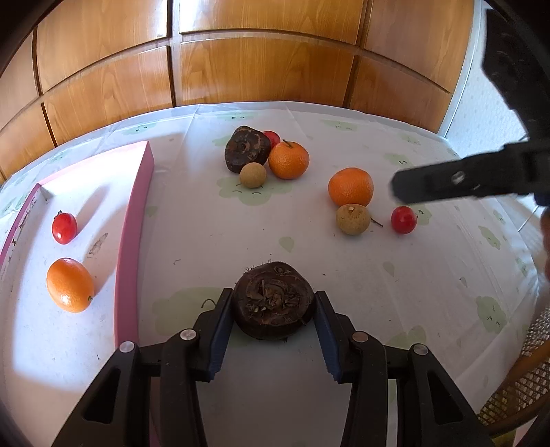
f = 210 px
From the lens, pixel (434, 274) is about 0.15 metres away.
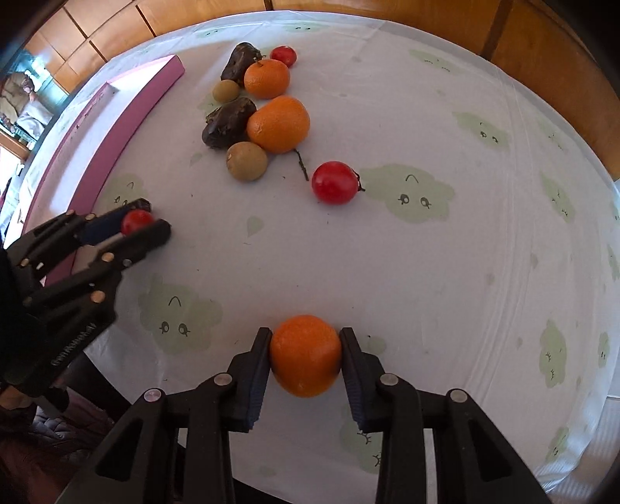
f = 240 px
From the lens, pixel (359, 410) is about 0.07 metres away.
